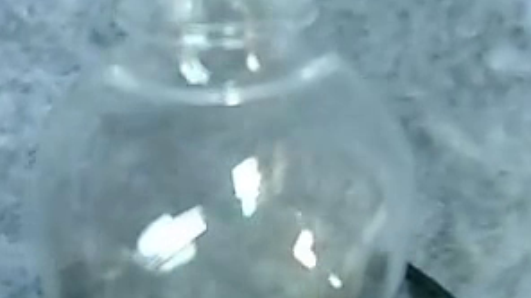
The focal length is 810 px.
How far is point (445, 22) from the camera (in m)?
0.10
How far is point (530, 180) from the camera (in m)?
0.12
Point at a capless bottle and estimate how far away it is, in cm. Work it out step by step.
Pixel: (212, 273)
Endpoints: (38, 236), (406, 236)
Size in the image = 406 - 38 = 368 px
True size: about 5.4 cm
Distance = focal length * true size / size in the image = 810 * 5.4 / 368 = 11.9 cm
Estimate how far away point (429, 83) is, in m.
0.11
